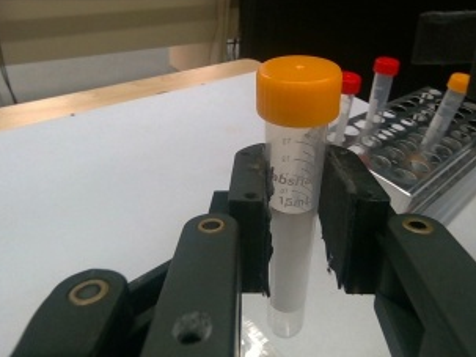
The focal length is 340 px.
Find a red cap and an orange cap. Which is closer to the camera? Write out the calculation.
Red cap: pixel (385, 65), depth ≈ 31.3 cm
Orange cap: pixel (297, 85), depth ≈ 7.0 cm
Comparison: 7.0 < 31.3
Closer to the camera: orange cap
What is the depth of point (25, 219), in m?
0.288
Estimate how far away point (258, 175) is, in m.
0.084
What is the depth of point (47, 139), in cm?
38.4
